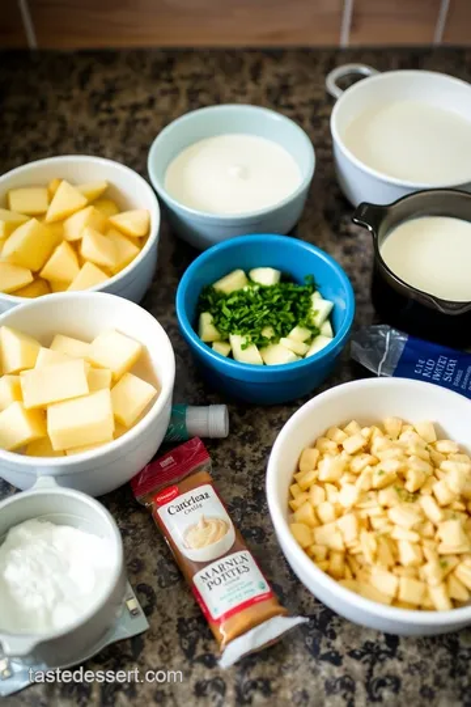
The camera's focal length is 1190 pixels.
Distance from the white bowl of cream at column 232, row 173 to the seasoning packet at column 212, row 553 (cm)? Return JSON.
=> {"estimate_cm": 31.6}
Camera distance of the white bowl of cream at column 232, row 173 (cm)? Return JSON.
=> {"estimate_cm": 91.4}
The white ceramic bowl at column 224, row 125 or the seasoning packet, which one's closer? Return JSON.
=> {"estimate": "seasoning packet"}
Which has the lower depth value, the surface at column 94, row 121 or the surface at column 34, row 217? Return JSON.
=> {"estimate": "surface at column 34, row 217"}
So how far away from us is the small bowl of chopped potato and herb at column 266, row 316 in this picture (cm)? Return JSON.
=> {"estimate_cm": 83.5}
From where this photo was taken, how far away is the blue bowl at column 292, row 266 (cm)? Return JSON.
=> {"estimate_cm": 87.1}
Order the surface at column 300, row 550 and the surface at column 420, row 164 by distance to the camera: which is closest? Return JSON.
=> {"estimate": "surface at column 300, row 550"}
